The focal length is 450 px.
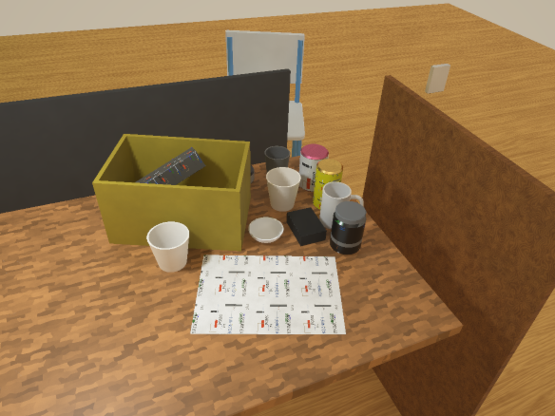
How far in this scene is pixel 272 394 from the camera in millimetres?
774

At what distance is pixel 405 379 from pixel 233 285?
953 millimetres

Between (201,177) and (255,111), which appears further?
(255,111)

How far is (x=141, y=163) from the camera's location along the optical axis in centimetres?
113.8

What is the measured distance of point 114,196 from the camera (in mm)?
961

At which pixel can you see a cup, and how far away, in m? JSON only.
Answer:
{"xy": [282, 194], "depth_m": 1.110}

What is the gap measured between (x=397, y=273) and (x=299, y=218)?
0.26m

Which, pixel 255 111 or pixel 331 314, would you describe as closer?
pixel 331 314

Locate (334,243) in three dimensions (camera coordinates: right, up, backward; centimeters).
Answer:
(13.1, -8.1, -102.9)

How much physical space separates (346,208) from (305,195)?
228mm

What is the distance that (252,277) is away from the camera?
0.98m

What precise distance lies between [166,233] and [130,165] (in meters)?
0.24

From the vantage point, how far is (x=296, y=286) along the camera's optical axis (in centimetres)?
96.3

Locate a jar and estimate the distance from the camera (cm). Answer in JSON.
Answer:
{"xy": [348, 227], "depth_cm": 98.1}

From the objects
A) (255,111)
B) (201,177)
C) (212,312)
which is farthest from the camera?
(255,111)

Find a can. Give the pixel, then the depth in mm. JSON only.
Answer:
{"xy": [310, 163], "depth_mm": 1165}

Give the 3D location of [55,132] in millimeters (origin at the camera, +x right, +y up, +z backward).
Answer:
(-615, 210, -1292)

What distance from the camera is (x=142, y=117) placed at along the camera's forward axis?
1359 mm

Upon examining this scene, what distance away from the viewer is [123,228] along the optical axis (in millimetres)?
1018

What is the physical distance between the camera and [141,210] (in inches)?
38.64
